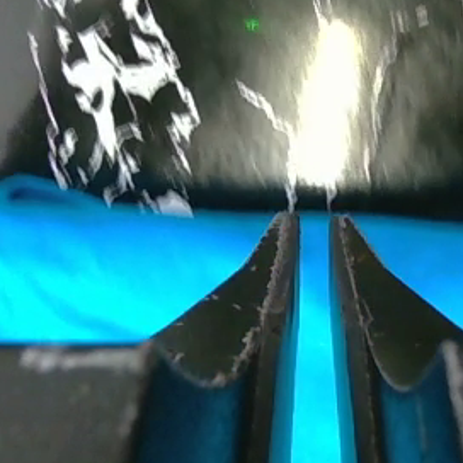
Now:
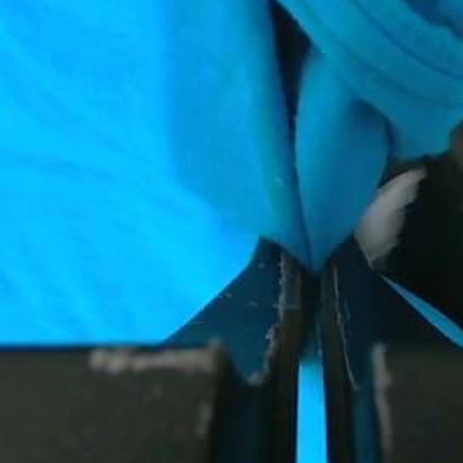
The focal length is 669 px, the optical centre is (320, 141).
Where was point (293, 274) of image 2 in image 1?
on the gripper
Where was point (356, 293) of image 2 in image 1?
on the gripper
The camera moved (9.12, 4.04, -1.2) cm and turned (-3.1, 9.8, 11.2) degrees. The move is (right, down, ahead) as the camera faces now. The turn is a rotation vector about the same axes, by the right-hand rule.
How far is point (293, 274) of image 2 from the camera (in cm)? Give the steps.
Same point in image 1: it moves with the camera, so can't triangulate
Depth by eye ~ 10.7 cm
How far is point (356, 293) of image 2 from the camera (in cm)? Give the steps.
Same point in image 1: it moves with the camera, so can't triangulate
Depth by eye ~ 9.7 cm
